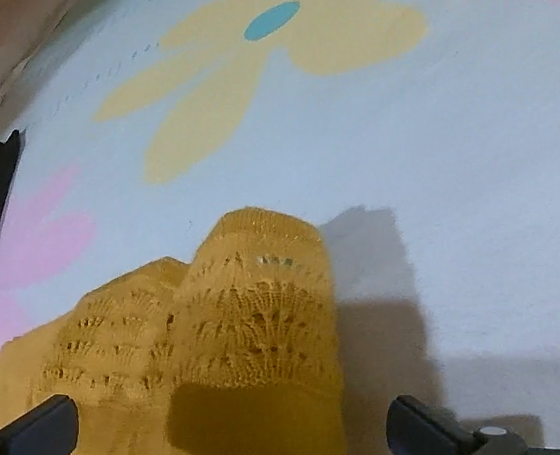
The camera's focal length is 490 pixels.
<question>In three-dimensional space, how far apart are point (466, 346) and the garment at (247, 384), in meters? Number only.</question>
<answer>0.075</answer>
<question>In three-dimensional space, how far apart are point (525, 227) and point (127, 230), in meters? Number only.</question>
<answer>0.228</answer>
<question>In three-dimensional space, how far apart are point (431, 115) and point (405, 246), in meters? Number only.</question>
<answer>0.071</answer>
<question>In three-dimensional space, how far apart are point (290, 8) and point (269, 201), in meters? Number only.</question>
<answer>0.182</answer>
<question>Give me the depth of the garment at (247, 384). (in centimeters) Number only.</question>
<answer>13.9</answer>
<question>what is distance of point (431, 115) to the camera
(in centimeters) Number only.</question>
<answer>22.2</answer>
